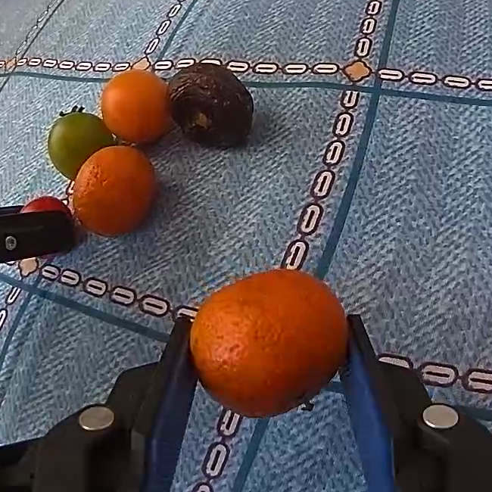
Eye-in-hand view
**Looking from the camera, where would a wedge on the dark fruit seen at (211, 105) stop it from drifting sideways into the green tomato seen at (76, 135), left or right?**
left

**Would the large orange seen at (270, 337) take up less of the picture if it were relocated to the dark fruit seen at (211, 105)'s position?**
yes

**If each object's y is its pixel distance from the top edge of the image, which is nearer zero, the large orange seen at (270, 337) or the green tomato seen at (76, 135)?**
the green tomato

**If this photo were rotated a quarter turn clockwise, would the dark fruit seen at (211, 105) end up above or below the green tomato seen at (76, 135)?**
below

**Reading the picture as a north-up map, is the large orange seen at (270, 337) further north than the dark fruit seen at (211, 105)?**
no

